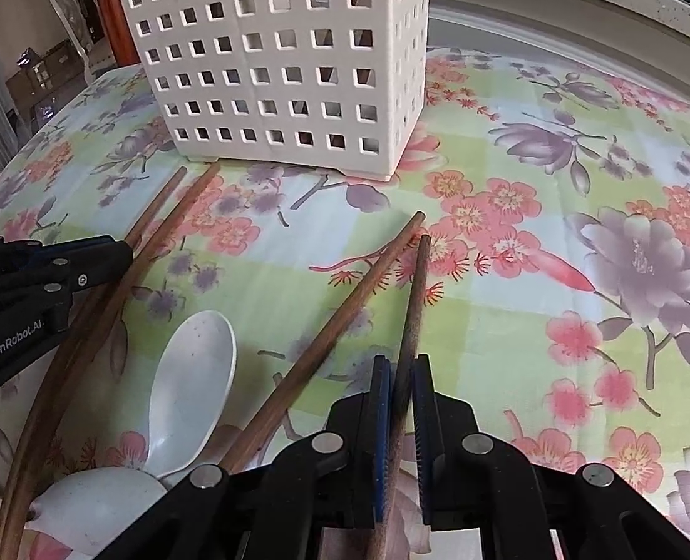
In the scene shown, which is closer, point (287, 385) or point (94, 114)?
point (287, 385)

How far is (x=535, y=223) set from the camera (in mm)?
165

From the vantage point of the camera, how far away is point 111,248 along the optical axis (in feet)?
0.532

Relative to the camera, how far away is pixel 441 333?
13.9 centimetres

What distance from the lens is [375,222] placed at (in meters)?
0.176

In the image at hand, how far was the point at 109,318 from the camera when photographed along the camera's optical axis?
161 mm

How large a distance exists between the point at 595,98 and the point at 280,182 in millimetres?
253

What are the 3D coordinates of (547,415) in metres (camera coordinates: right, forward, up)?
(0.068, 0.114, -0.047)

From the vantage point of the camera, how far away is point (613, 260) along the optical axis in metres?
0.147

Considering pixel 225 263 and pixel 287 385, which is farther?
pixel 225 263

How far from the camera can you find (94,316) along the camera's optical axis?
16.4 centimetres

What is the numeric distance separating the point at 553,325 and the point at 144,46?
0.781 feet

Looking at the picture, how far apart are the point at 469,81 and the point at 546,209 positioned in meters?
0.144

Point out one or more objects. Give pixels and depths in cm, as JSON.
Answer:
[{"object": "white spoon", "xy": [195, 374], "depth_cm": 12.2}, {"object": "floral tablecloth", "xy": [646, 262], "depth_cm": 14.3}]

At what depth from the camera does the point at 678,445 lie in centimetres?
9.4

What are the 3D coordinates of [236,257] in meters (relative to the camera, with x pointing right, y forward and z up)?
(-0.050, 0.173, 0.010)

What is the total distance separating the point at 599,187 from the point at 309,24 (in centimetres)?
17.1

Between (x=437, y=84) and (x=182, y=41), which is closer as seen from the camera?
(x=182, y=41)
